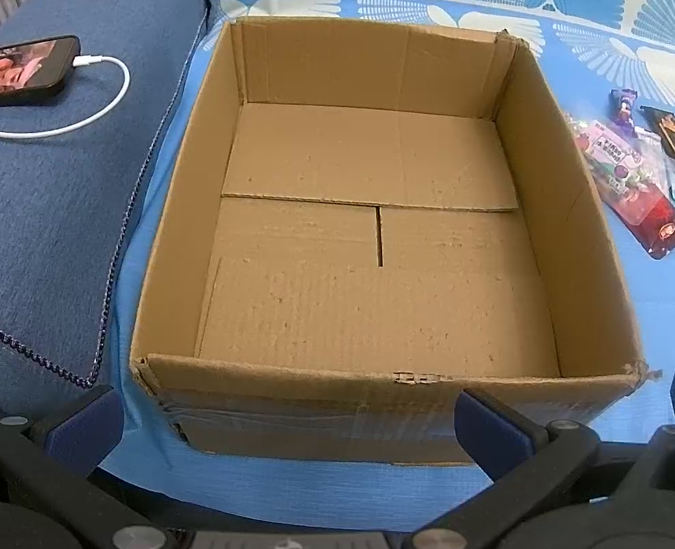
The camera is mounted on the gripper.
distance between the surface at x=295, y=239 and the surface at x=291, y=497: 20.0 cm.
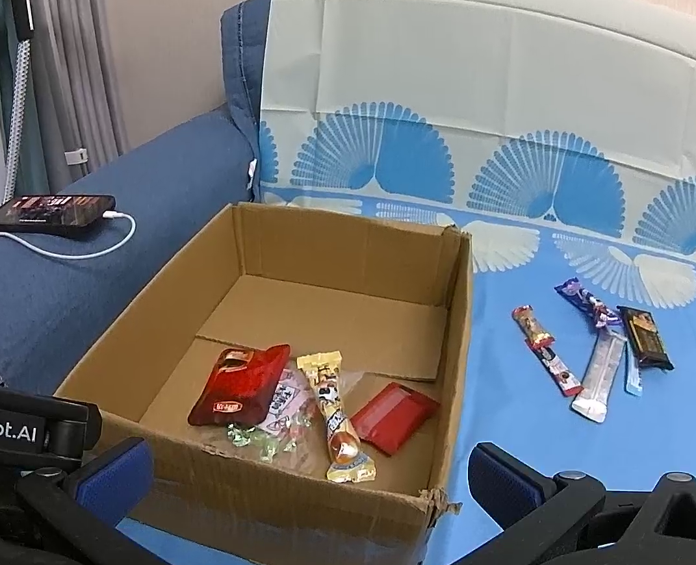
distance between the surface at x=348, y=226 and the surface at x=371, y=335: 12.6 cm.
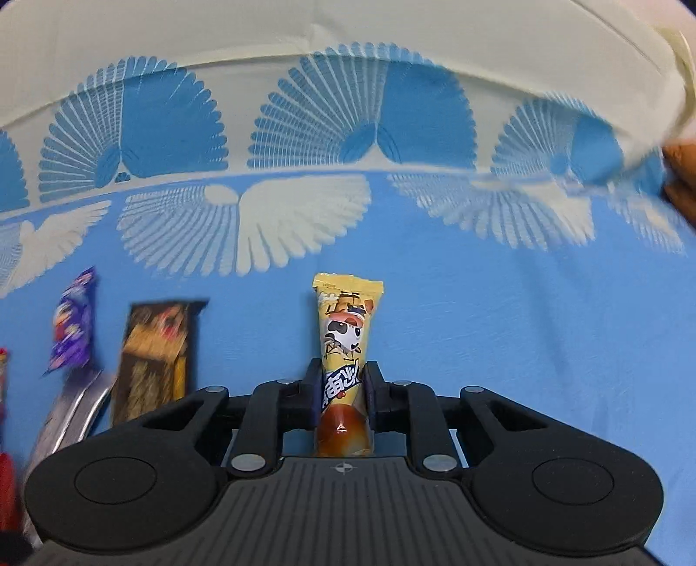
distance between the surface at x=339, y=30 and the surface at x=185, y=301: 31.4 cm.
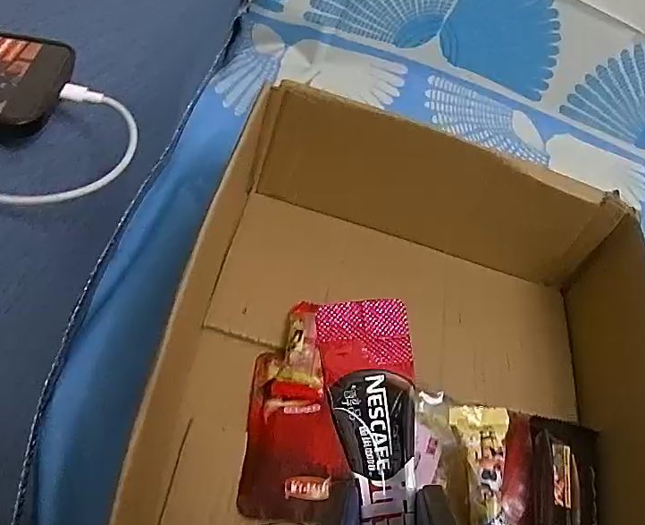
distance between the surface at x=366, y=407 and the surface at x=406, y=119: 31.4 cm.
